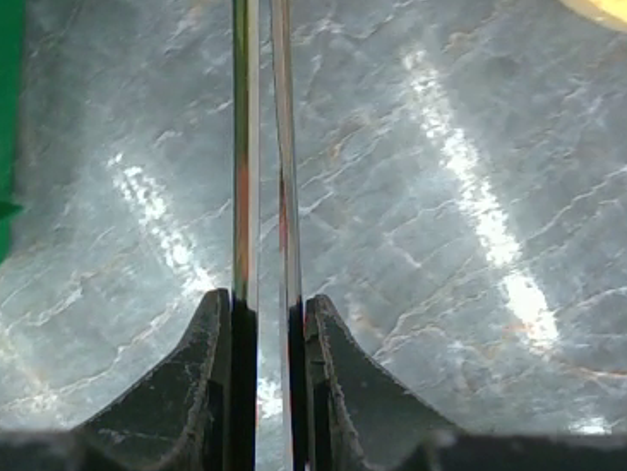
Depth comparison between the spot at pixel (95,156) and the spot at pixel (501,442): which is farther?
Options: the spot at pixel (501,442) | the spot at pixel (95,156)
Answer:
the spot at pixel (95,156)
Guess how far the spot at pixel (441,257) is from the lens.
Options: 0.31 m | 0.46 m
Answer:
0.31 m
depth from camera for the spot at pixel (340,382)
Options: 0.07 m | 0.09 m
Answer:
0.09 m
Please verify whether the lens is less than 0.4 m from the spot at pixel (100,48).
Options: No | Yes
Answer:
Yes
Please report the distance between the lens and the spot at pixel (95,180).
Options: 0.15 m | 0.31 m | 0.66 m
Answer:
0.31 m
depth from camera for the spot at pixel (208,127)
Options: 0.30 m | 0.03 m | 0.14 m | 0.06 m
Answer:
0.30 m
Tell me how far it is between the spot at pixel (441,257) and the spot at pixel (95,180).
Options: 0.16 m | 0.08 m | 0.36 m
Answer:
0.16 m
